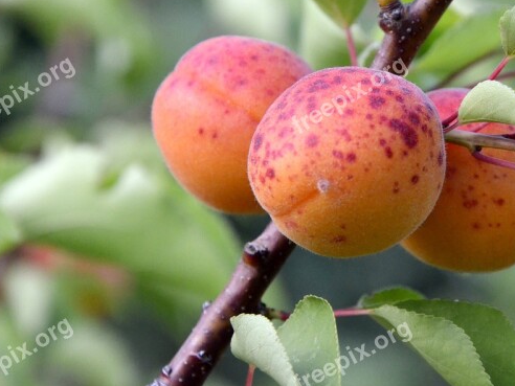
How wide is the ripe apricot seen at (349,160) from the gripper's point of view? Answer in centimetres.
approx. 4.8 centimeters
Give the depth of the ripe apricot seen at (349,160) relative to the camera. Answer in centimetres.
approx. 36.1 centimeters
